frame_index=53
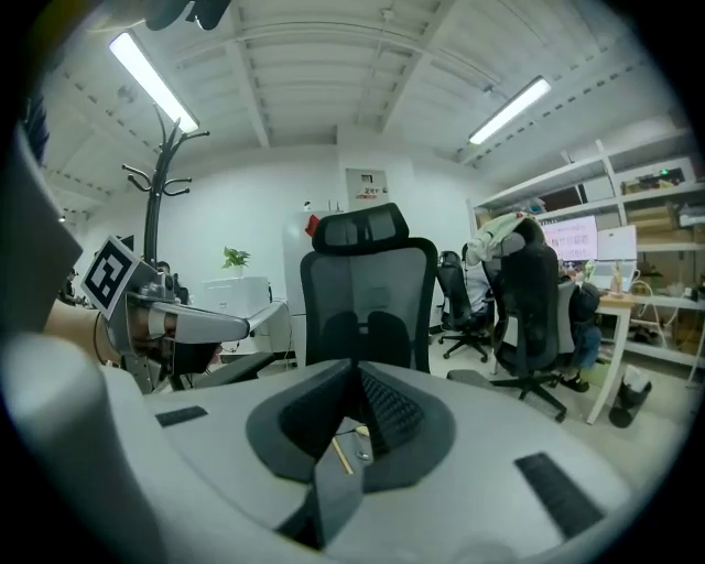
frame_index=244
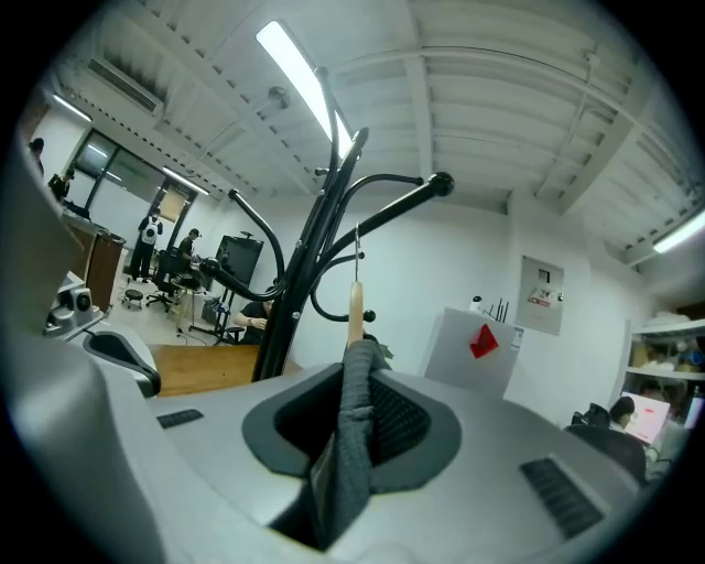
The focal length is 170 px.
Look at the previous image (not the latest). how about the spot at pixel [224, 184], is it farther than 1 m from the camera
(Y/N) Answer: Y
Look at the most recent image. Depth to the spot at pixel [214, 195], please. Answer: Maybe 3.35 m.
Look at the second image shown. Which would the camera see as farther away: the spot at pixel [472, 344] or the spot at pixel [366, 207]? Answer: My answer is the spot at pixel [366, 207].
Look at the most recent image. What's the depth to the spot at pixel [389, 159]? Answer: Close to 1.52 m.
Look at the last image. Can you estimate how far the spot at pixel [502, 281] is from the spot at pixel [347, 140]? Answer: Roughly 1.77 m in a straight line.
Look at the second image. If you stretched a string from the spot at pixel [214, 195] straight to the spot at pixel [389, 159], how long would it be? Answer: It comes to 4.58 m.
